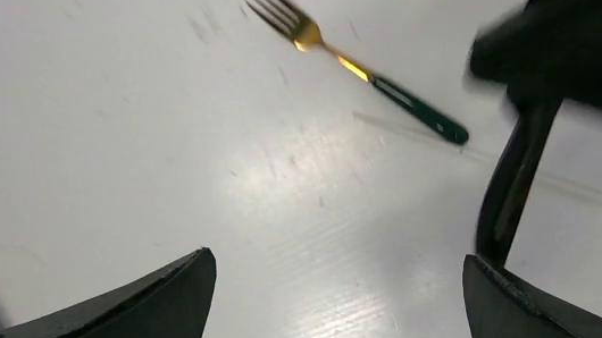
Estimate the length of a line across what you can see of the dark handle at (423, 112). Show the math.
Physical size ≈ 8.6 cm
Opposite edges: (372, 78), (467, 141)
Apparent size = √((467 - 372)² + (141 - 78)²) = 114 px
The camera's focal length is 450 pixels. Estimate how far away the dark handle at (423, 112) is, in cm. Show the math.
Distance = focal length · physical size / apparent size = 450 · 8.6 / 114 = 33.9 cm
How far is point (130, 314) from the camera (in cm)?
9.5
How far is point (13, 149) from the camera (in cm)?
37.1
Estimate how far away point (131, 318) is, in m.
0.095
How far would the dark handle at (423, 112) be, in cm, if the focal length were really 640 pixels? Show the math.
Distance = focal length · physical size / apparent size = 640 · 8.6 / 114 = 48.3 cm
